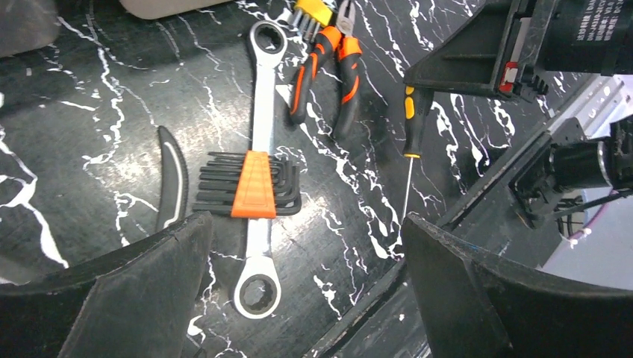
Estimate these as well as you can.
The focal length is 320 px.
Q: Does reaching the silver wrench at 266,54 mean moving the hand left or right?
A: left
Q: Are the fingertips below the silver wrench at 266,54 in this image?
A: Yep.
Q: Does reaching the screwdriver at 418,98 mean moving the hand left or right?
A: right
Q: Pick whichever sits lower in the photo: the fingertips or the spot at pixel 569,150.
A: The fingertips.
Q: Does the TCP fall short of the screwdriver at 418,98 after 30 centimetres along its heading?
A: Nope.
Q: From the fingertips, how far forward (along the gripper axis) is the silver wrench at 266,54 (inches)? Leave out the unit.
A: 6.4
